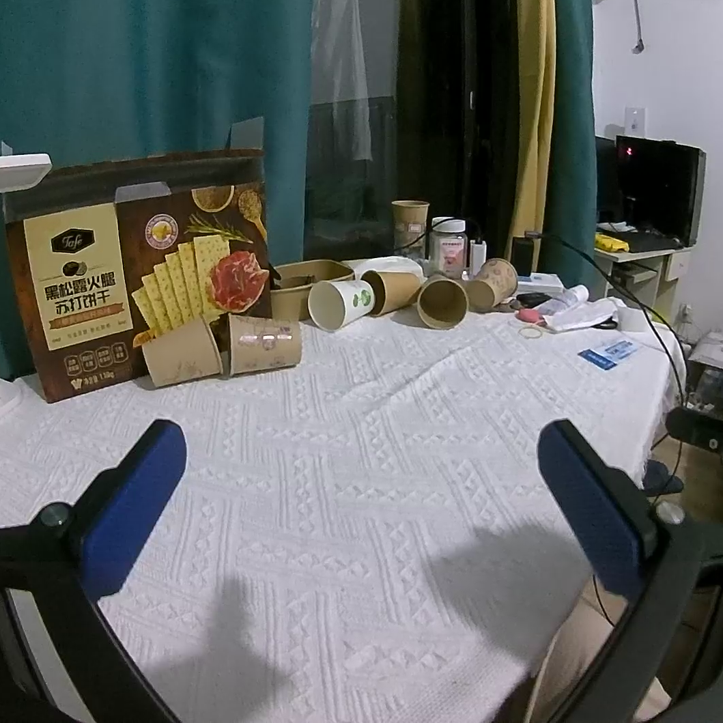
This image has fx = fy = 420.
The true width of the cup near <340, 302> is 0.065 m.
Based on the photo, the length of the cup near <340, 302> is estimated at 0.097 m.
